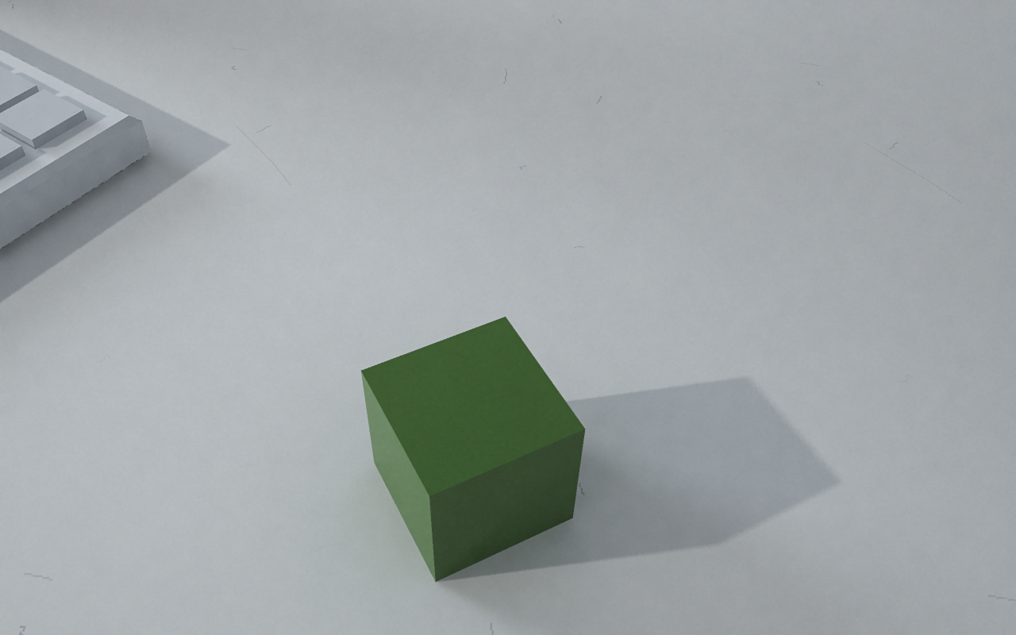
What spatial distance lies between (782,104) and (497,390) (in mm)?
162

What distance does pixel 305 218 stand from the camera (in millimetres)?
247

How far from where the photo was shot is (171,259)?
0.772 feet

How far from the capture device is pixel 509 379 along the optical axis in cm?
17.3

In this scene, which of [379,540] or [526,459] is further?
[379,540]

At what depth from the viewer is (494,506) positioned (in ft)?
0.557

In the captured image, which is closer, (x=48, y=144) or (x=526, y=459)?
(x=526, y=459)

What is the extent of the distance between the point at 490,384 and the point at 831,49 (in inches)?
7.84

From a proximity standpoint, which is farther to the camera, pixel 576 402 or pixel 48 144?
pixel 48 144

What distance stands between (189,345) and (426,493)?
0.087 m

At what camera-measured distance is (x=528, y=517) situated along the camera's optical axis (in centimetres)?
17.9

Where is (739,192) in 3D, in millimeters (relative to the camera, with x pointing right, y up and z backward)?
(63, 34, -258)

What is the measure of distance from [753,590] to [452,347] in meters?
0.073

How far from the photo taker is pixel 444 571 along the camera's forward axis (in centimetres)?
17.7

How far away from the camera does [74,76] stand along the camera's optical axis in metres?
0.288

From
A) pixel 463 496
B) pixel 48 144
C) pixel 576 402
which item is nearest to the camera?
pixel 463 496

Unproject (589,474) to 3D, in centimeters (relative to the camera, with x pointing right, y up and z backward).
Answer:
(1.7, -3.2, -19.6)

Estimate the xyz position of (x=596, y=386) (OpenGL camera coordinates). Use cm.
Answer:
(2.0, -1.5, -21.1)

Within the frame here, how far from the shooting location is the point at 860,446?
0.202 m

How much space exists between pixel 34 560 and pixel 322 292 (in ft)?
0.277

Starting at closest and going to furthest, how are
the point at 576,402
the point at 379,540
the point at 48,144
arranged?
1. the point at 379,540
2. the point at 576,402
3. the point at 48,144

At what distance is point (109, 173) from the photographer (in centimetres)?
25.2

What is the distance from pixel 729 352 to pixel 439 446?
0.085 metres
